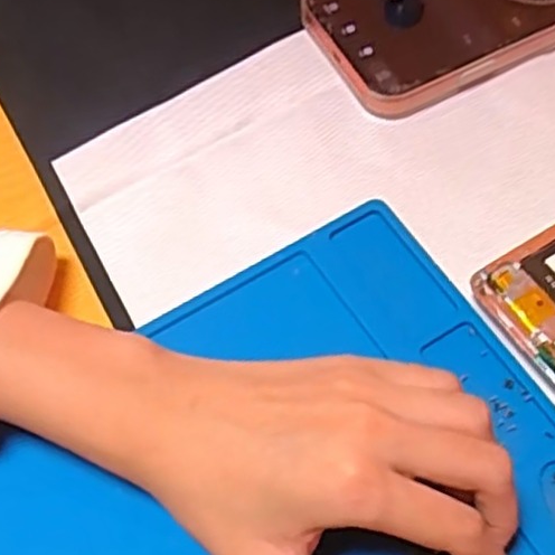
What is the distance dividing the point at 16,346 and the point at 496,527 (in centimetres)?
17.3

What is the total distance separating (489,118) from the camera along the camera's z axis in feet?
1.219

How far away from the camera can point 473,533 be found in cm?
23.0

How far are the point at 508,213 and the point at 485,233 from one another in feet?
0.049

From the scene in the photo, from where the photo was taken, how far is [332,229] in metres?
0.339

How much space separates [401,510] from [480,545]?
3.0cm

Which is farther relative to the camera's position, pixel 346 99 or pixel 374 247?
pixel 346 99

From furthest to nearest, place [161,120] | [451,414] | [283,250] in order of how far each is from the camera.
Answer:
[161,120], [283,250], [451,414]

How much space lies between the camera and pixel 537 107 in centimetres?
37.8

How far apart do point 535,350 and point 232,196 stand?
144mm

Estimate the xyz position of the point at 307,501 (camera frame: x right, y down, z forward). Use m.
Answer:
(0.009, 0.068, 0.229)

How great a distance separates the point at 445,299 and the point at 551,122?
4.36 inches

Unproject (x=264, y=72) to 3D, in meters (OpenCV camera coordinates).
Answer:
(-0.005, -0.093, 0.389)

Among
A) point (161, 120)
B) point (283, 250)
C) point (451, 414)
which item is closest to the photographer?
point (451, 414)

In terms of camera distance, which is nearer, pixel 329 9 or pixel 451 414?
pixel 451 414

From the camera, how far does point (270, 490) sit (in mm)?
237

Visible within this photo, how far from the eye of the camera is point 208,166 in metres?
0.361

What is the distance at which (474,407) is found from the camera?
0.814ft

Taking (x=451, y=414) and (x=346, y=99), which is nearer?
(x=451, y=414)

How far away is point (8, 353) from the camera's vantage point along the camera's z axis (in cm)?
26.8

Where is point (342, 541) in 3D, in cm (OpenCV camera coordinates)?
(2.4, 9.4, 26.9)

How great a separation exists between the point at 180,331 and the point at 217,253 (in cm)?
4.0

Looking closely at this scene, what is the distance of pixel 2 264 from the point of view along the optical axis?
29.6 cm
